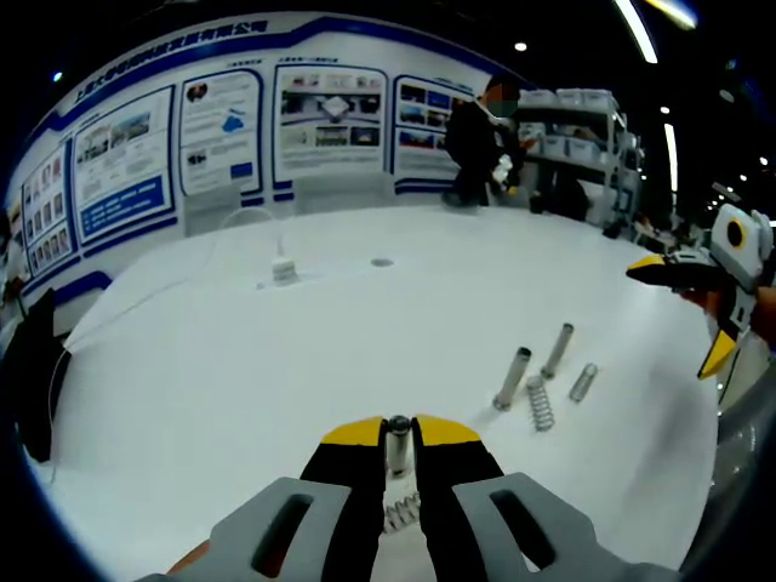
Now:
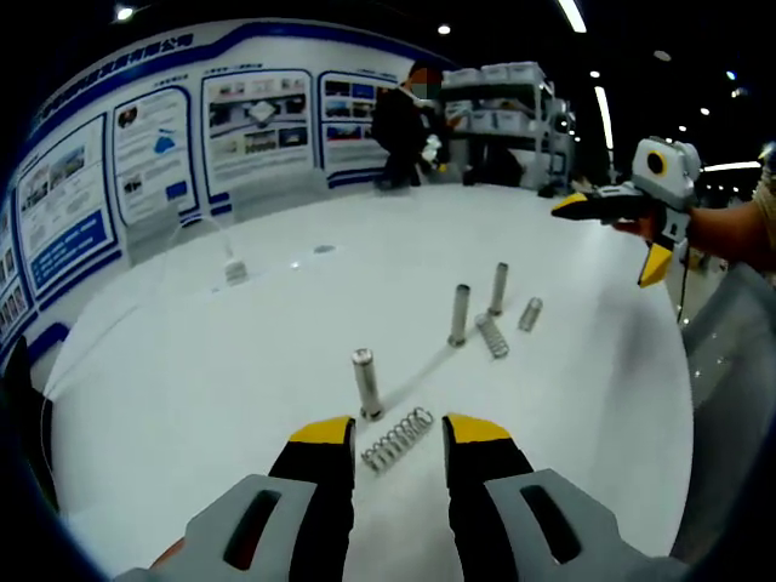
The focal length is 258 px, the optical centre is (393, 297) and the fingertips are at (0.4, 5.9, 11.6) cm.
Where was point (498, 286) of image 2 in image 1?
[559, 349]
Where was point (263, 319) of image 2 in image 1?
[304, 331]
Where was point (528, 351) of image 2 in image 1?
[573, 426]
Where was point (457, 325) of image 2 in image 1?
[508, 388]
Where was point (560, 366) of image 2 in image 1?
[600, 449]
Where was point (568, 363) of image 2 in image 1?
[607, 446]
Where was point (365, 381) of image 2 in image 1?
[397, 446]
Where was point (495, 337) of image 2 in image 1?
[542, 406]
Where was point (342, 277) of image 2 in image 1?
[396, 299]
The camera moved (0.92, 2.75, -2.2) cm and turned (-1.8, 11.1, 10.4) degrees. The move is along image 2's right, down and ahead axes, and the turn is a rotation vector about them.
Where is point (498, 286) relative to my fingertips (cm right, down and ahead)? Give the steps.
Same point in image 1: (559, 349)
Lens distortion: too large to triangulate
Depth ≈ 24.7 cm
Right of the camera ≈ 10.7 cm
Down from the camera ≈ -1.1 cm
Offset = (right, down, depth) − fingertips = (10.7, -1.1, 24.7) − (0.4, 5.9, 11.6) = (10.3, -7.0, 13.1) cm
Between the fingers? no
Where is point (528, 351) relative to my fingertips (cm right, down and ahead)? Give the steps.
Same point in image 1: (573, 426)
Lens distortion: too large to triangulate
Depth ≈ 21.2 cm
Right of the camera ≈ 12.4 cm
Down from the camera ≈ 5.0 cm
Offset = (right, down, depth) − fingertips = (12.4, 5.0, 21.2) − (0.4, 5.9, 11.6) = (12.0, -0.9, 9.6) cm
Between the fingers? no
